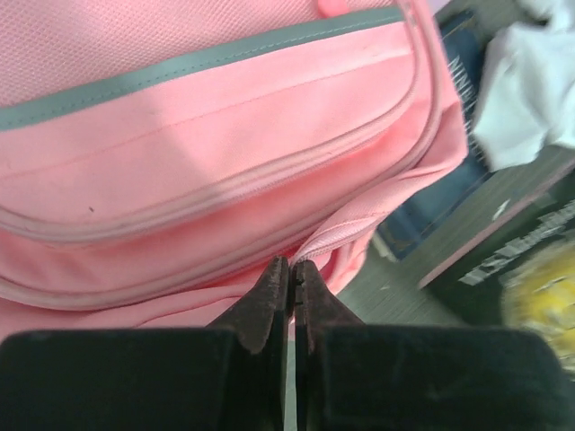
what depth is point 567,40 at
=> Close to 39.7cm.
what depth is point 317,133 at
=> Close to 20.3cm.
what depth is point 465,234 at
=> Close to 41.5cm.
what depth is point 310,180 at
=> Close to 19.9cm.
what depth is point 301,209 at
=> Close to 19.2cm.
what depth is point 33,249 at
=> Close to 17.5cm.
